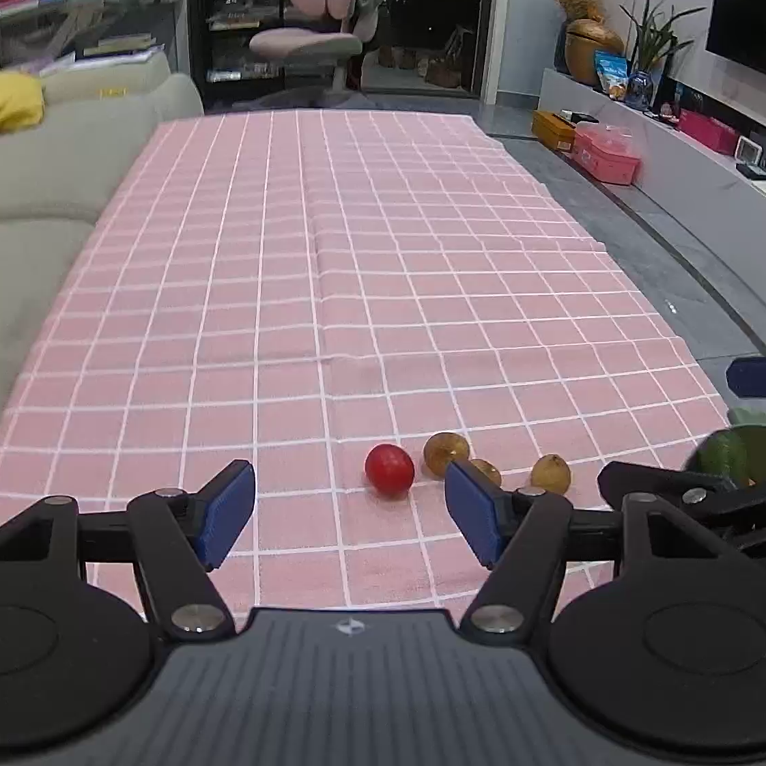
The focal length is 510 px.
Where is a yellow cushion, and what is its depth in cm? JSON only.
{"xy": [11, 97], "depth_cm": 87.4}
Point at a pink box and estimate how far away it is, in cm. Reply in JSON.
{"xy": [606, 153], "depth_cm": 174.9}
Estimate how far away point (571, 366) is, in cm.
38.9
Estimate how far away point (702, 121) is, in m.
1.520
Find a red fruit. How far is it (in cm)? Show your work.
Location: (390, 470)
Edges: (368, 454), (411, 485)
Span in the image = sqrt((411 - 368)^2 + (485 - 454)^2) = 53 px
Actual span ≈ 3.1 cm
Distance = focal length * actual span / span in the image = 510 * 3.1 / 53 = 29.8 cm
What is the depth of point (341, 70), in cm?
213.4
